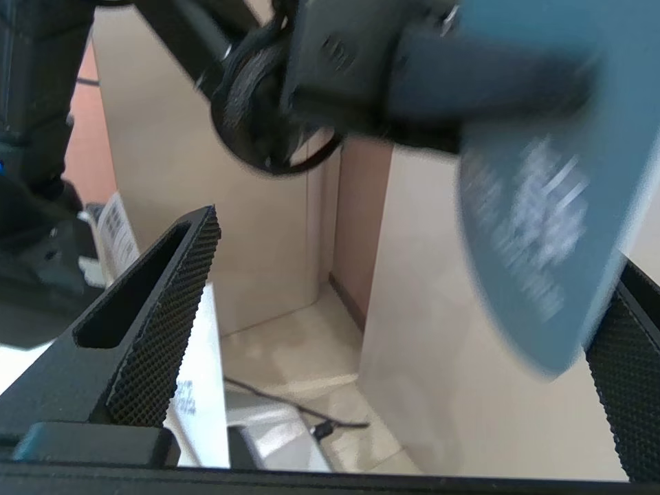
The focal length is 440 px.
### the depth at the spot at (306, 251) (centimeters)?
113.5 cm

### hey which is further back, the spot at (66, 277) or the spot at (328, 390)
the spot at (328, 390)

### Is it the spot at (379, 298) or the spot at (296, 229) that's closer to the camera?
the spot at (379, 298)

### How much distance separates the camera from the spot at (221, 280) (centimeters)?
104.3 cm

